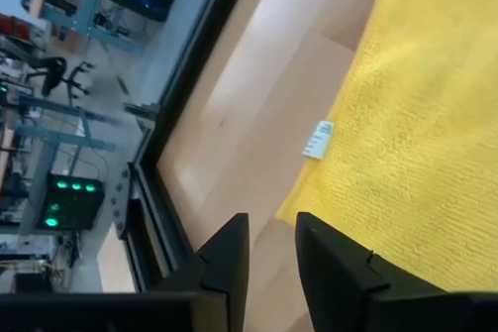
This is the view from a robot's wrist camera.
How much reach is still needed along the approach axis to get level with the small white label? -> about 70 millimetres
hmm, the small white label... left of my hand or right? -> right
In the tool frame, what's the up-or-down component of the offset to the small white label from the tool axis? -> up by 15 millimetres
